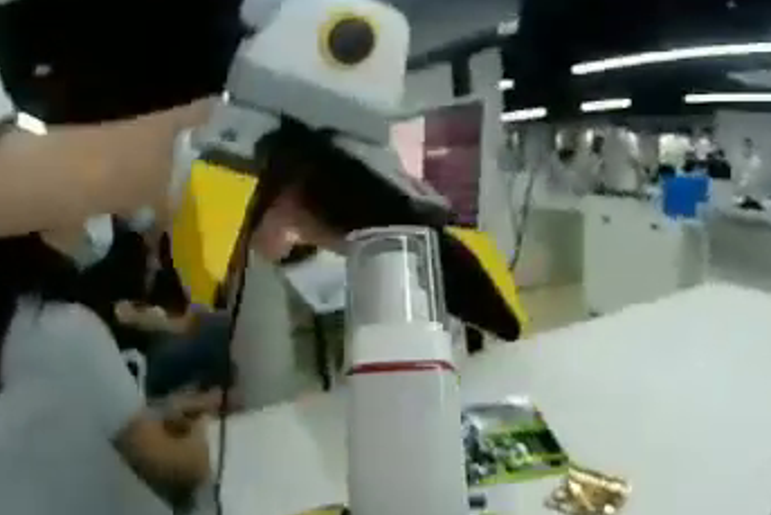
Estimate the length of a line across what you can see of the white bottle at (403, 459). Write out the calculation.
Actual size: about 2.6 cm
Opposite edges: (348, 463), (465, 455)
Size in pixels = sqrt((465 - 348)^2 + (463 - 455)^2) = 117 px
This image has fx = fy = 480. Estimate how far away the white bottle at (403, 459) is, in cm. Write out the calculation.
Distance from the camera = focal length * actual size / size in pixels = 480 * 2.6 / 117 = 10.7 cm
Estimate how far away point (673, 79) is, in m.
4.284
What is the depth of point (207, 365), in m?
1.549
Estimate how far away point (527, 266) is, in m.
3.673
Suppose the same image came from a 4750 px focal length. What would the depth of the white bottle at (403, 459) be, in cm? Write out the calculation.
Distance from the camera = focal length * actual size / size in pixels = 4750 * 2.6 / 117 = 105.6 cm
